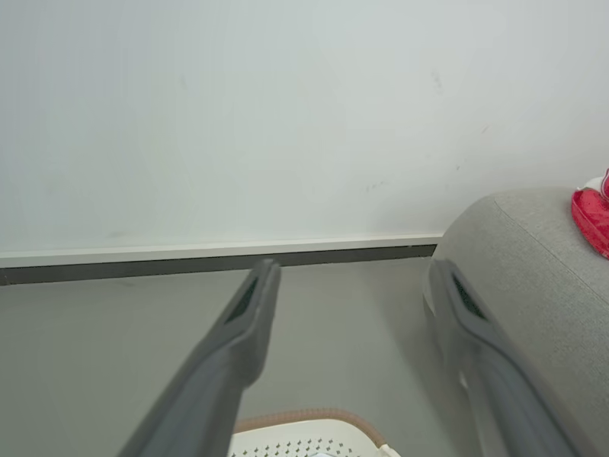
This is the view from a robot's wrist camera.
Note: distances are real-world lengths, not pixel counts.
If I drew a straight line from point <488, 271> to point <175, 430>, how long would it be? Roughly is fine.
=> Approximately 21 in.
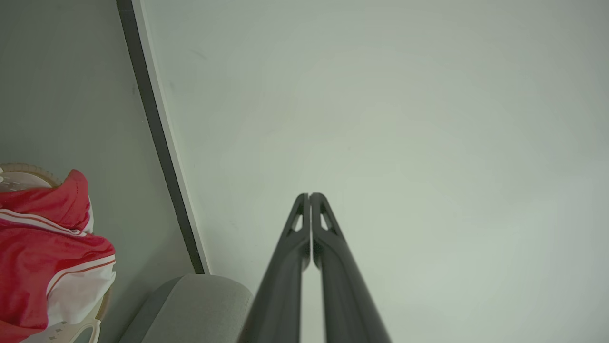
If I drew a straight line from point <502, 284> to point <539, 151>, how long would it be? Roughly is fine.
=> Approximately 24 in.
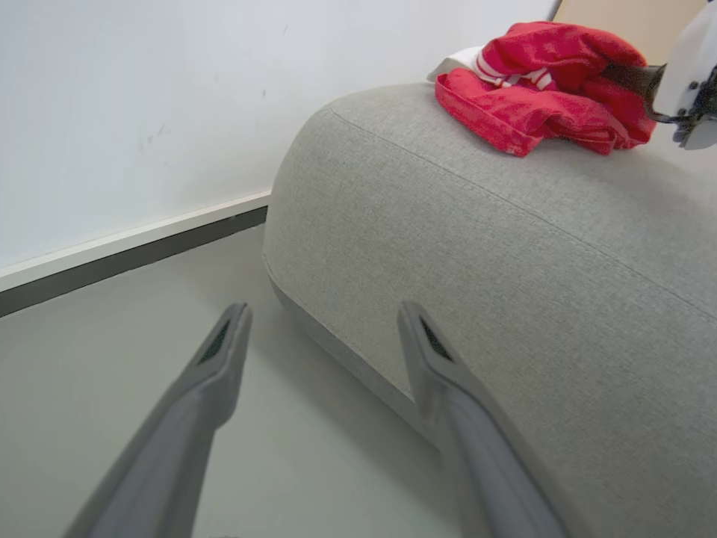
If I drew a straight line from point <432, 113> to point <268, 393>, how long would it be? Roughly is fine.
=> Approximately 15 in.
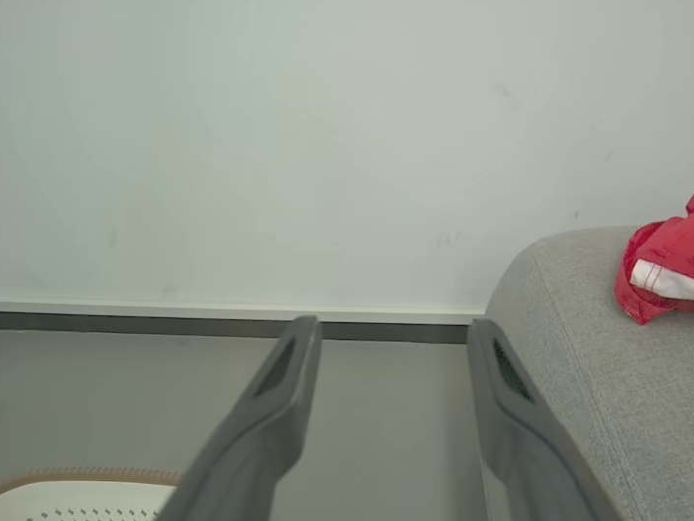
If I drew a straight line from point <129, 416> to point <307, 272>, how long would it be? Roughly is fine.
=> Approximately 14 in.
